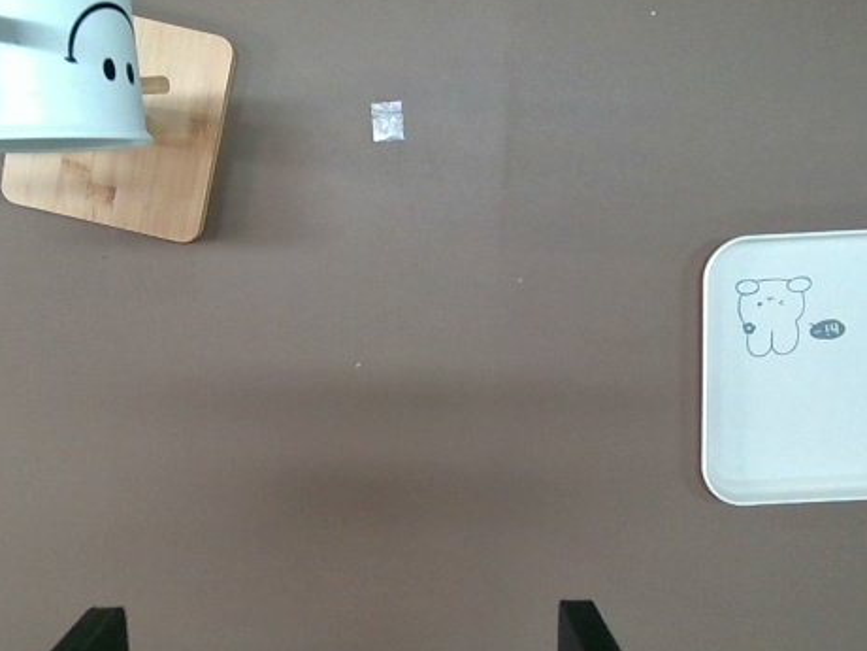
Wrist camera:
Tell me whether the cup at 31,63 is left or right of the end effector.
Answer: left
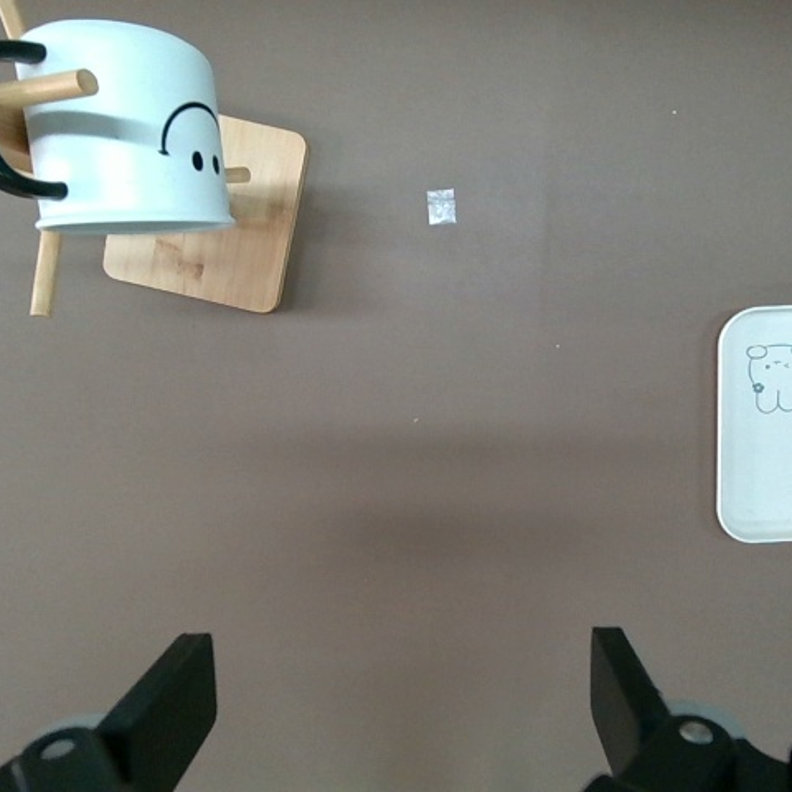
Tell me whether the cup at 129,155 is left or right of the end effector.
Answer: left
